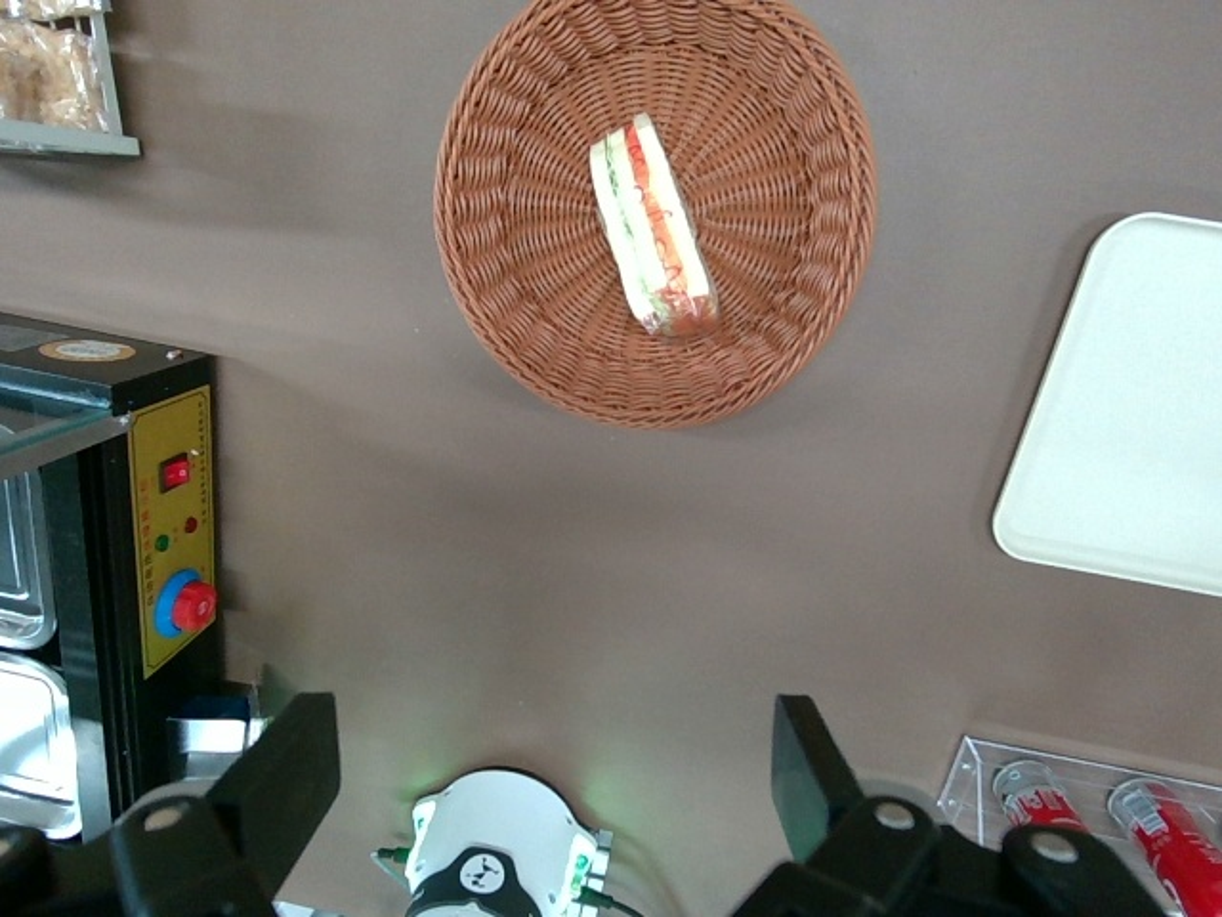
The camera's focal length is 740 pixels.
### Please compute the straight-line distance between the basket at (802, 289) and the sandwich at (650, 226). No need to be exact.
About 5 in

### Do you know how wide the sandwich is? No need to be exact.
About 2 in

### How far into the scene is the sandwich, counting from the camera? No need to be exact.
About 18 in

